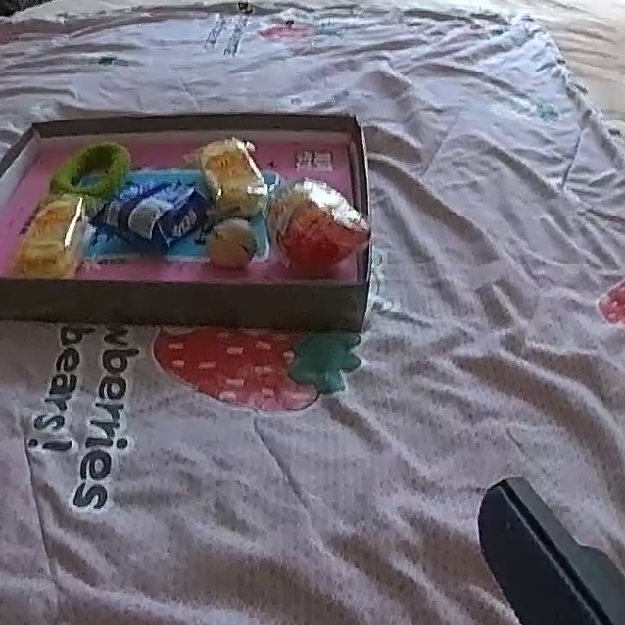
<question>Where is the red-orange snack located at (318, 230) relative to the blue snack packet in the image, left or right?</question>
<answer>Right</answer>
<question>Is the measured width of the red-orange snack below 70 mm? Answer yes or no.</question>
<answer>Yes</answer>
